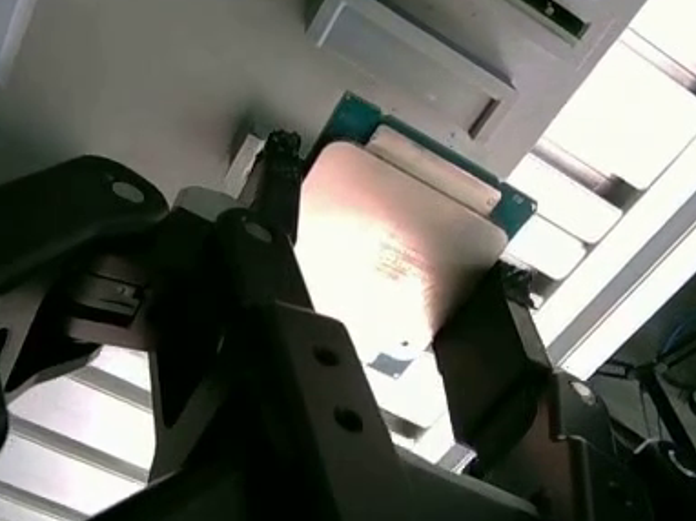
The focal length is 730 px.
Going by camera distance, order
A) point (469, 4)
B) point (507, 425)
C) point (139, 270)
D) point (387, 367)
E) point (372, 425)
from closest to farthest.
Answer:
point (372, 425), point (139, 270), point (507, 425), point (387, 367), point (469, 4)

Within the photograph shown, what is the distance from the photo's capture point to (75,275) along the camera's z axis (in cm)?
9.9

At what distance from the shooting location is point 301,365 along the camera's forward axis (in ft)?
0.269

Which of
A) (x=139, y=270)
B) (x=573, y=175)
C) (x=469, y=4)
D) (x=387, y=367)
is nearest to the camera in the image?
(x=139, y=270)

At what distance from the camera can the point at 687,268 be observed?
0.246m

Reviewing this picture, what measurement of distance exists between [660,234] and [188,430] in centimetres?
19.5

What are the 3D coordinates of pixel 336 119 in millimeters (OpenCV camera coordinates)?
(-2, -25, 132)

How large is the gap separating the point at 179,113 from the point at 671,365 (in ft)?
3.782

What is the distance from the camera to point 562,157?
0.228 meters

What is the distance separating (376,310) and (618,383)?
121.3 cm

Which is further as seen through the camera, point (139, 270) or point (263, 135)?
point (263, 135)

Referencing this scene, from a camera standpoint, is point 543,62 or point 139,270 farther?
point 543,62

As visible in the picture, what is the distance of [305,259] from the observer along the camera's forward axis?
0.142 meters

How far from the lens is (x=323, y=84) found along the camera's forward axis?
0.678 feet

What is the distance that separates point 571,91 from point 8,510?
11.18 inches

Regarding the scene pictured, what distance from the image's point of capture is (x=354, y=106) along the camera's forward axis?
0.133m

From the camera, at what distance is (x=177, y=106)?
0.690 feet

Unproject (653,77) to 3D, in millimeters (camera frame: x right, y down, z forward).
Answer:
(89, -53, 214)

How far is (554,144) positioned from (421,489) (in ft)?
0.540

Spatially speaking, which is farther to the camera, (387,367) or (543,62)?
(543,62)

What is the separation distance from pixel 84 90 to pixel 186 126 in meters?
0.030

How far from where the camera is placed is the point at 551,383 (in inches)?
4.75

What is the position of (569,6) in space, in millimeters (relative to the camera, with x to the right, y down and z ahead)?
(52, -60, 174)
